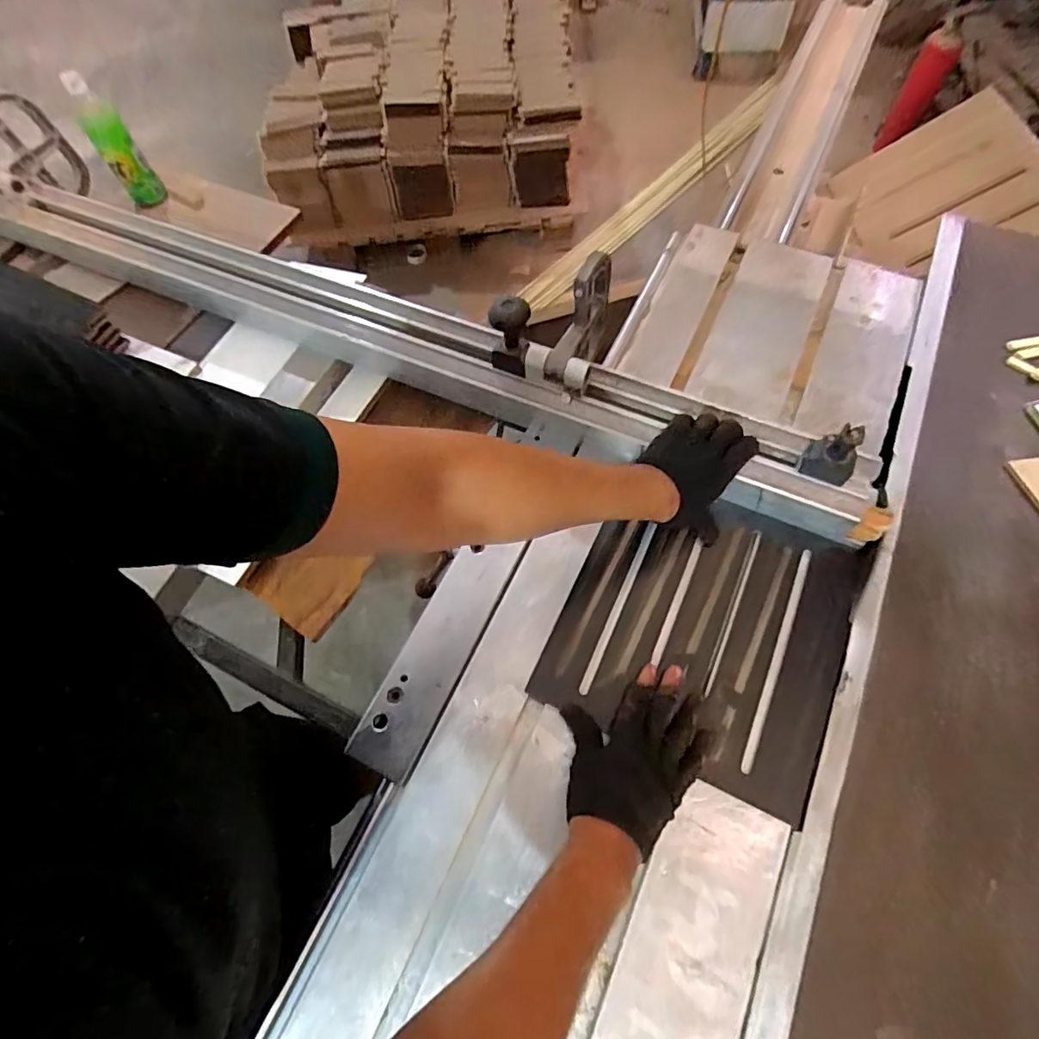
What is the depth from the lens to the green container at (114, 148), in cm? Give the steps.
Edges: (67, 70), (154, 207)
Physical size across the line of sight ≈ 28.4 cm
Size in the image = √((154 - 67)² + (207 - 70)²) = 162 px
Focal length ≈ 540 px
Depth = focal length × physical size / size in the image = 540 × 28.4 / 162 = 94.7 cm
